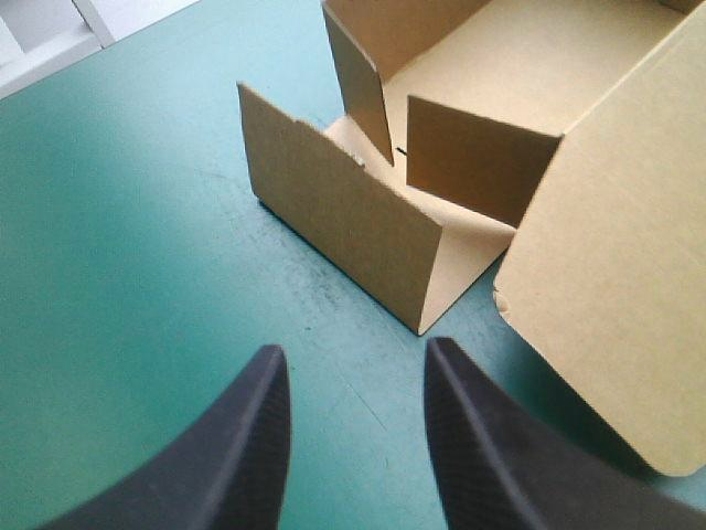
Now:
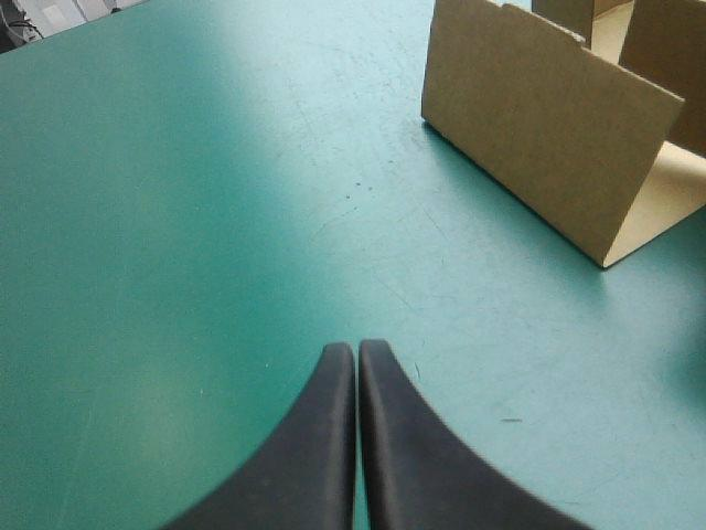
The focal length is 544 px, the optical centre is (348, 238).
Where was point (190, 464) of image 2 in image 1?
out of view
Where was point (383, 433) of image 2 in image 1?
on the gripper
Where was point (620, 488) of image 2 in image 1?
out of view
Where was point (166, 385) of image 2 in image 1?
out of view
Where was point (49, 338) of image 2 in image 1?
out of view
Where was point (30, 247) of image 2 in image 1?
out of view
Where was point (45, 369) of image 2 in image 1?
out of view
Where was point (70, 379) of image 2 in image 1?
out of view
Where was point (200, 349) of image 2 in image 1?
out of view
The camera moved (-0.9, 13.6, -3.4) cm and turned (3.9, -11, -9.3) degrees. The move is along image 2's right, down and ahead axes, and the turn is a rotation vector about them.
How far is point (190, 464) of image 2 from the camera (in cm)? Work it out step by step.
In image 1: out of view, so can't triangulate
Depth ≈ 30.6 cm
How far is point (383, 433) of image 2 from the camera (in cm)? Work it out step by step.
In image 1: it moves with the camera, so can't triangulate
Depth ≈ 8.0 cm
